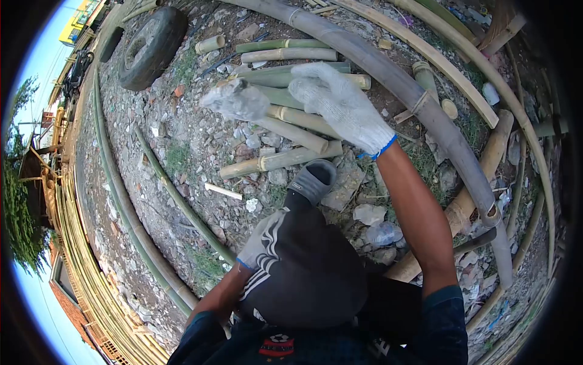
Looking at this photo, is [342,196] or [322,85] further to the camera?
[342,196]

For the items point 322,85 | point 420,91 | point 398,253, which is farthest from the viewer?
point 398,253

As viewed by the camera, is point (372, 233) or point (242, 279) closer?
point (242, 279)

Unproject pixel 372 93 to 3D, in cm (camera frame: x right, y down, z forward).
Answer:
(26.2, -26.9, 49.7)

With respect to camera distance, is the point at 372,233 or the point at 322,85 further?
the point at 372,233

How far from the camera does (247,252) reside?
376 millimetres

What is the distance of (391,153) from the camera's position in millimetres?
216

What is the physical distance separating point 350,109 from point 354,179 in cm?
35.9

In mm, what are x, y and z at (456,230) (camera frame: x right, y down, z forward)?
(511, 153, 378)

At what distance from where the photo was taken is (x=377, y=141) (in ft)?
0.712

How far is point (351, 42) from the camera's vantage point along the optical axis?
375 millimetres

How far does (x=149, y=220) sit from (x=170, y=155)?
1.316ft

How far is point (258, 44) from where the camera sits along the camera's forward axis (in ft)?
1.830

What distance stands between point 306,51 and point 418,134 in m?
0.450

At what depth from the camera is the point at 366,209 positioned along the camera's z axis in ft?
1.651

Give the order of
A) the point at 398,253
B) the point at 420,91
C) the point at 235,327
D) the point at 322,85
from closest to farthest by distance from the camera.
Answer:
1. the point at 322,85
2. the point at 235,327
3. the point at 420,91
4. the point at 398,253

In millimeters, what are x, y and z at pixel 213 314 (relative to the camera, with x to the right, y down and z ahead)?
(-150, 266, 276)

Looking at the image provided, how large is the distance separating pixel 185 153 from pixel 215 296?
1.979 feet

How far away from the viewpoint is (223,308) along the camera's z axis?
0.306 meters

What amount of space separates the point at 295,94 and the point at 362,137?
0.099 m

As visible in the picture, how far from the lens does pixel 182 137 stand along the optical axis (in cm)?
70.7

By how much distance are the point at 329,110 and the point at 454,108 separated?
0.547 metres

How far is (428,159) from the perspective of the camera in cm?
46.7
